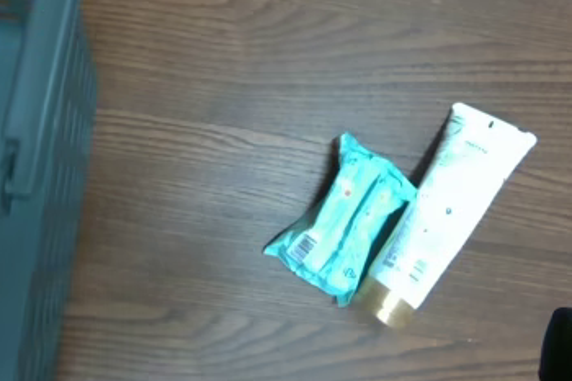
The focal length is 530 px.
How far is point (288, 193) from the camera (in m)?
0.473
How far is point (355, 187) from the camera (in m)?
0.446
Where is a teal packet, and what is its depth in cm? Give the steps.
Location: (324, 244)
Edges: (303, 281), (386, 159)
Size in pixels = √((386 − 303)² + (281 − 159)²) = 148 px
Physical size ≈ 12.5 cm
Depth = focal length × physical size / size in pixels = 530 × 12.5 / 148 = 44.8 cm
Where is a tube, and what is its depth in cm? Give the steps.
Location: (484, 147)
Edges: (391, 326), (496, 120)
Size in pixels = √((496 − 391)² + (326 − 120)²) = 231 px
Physical size ≈ 20.3 cm
Depth = focal length × physical size / size in pixels = 530 × 20.3 / 231 = 46.6 cm
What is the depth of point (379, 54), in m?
0.499
